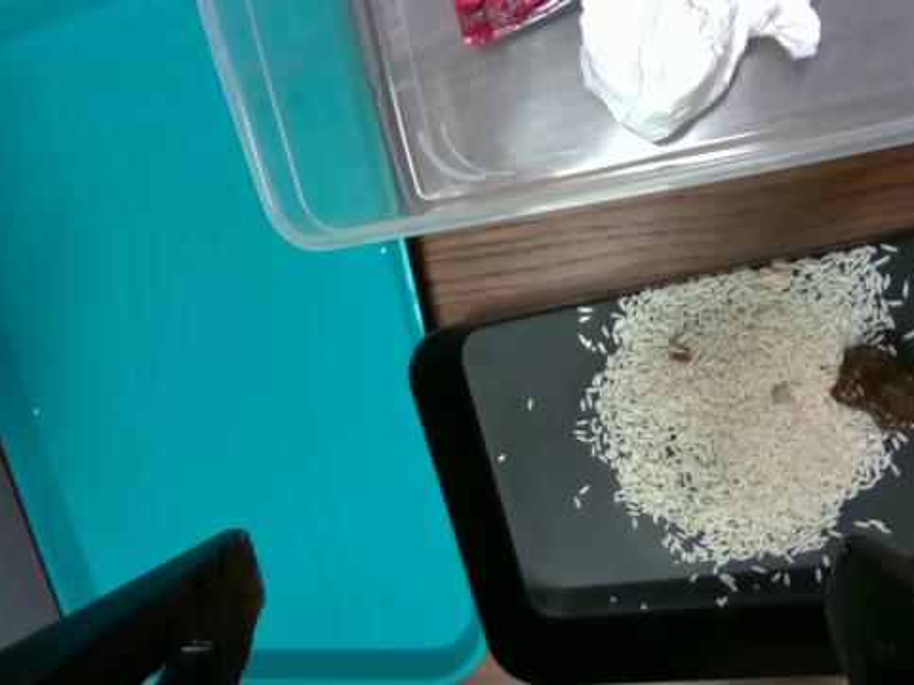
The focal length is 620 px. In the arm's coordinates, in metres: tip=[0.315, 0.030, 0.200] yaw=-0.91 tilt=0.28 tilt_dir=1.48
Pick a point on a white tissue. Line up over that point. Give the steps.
White tissue: pixel (663, 50)
Spot straight below the gripper: (635, 314)
Offset right in the image ≈ 0.010 m
Offset up in the image ≈ 0.104 m
Image right, in the arm's axes = (cos(yaw), sin(yaw)) = (cos(-0.91), sin(-0.91)) = (0.614, -0.790)
Image up, in the arm's axes = (-sin(yaw), cos(yaw)) = (0.790, 0.614)
Move = offset right · image right + offset up · image up = 0.010 · (0.614, -0.790) + 0.104 · (0.790, 0.614) = (0.088, 0.056) m
Target = tip + move = (0.315, 0.030) + (0.088, 0.056) = (0.403, 0.086) m
Distance to move = √(0.088² + 0.056²) = 0.104 m
Lined up before moving (within 0.02 m)? 0.104 ≥ 0.02, so no
